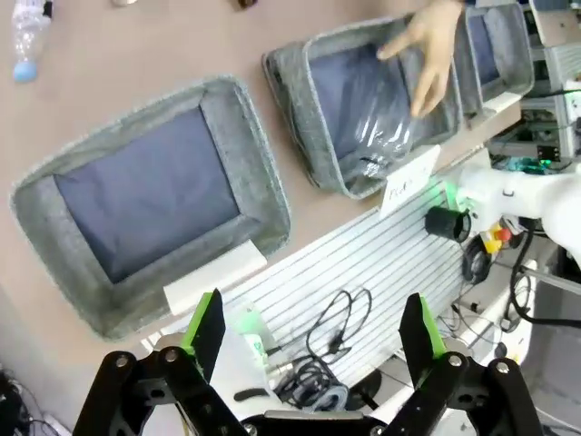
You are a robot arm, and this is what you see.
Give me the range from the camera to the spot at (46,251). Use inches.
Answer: Maybe 11.7 inches.
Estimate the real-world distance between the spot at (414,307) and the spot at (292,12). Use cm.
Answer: ~47.2 centimetres
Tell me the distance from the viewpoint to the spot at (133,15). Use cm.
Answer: 34.5 centimetres from the camera.
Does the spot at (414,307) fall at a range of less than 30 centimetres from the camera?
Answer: Yes
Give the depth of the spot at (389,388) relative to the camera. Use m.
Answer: I'd say 0.829 metres.
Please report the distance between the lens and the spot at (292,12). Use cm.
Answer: The camera is 43.3 centimetres from the spot at (292,12).
